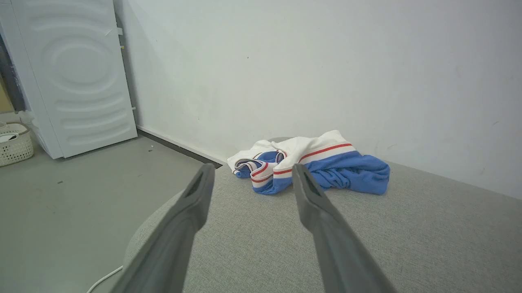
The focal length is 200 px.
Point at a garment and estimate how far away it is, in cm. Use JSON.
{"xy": [343, 169], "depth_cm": 34.1}
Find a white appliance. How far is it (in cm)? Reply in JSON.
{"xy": [58, 33], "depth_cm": 85.3}
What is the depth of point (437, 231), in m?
0.263
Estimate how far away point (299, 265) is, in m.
0.235
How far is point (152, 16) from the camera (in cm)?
98.2
